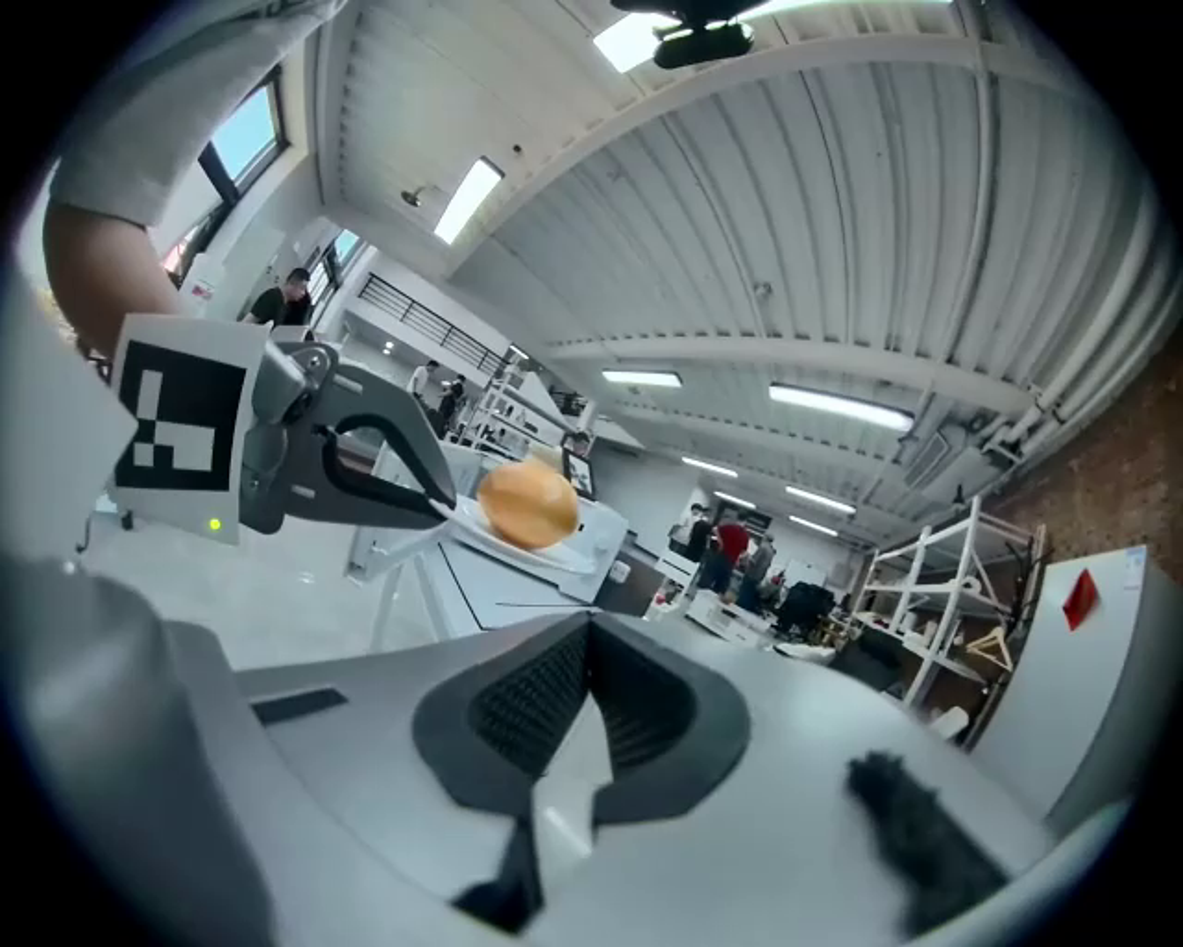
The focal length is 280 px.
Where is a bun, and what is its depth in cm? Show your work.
Position in the image: (529, 504)
Edge pixels: (503, 464), (555, 545)
Apparent span = √((555 − 503)² + (545 − 464)²) = 96 px
True span ≈ 7.1 cm
Depth = focal length × true span ÷ apparent span = 280 × 7.1 ÷ 96 = 20.7 cm
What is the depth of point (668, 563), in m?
2.243
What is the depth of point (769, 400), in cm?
282.7
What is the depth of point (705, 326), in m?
2.306
